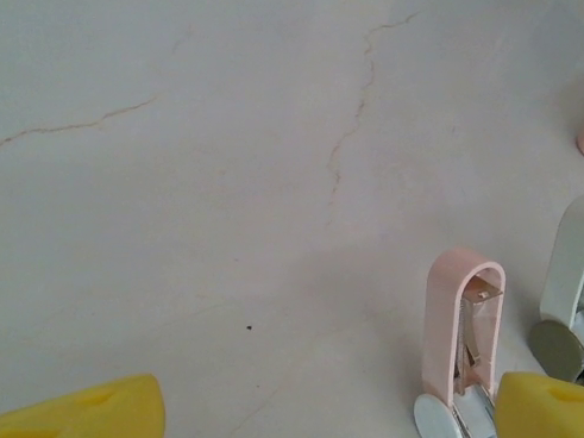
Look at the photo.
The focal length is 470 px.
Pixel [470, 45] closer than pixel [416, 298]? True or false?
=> false
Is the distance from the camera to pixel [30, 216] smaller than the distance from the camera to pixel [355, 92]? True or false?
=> true
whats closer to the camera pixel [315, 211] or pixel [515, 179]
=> pixel [315, 211]
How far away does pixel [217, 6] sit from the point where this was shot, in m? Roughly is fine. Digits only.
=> 0.32
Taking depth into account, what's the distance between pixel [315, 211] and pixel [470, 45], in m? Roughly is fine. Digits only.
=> 0.22
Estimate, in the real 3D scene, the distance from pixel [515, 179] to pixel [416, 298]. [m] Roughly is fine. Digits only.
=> 0.12
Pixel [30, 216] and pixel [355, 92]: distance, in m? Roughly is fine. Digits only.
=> 0.19
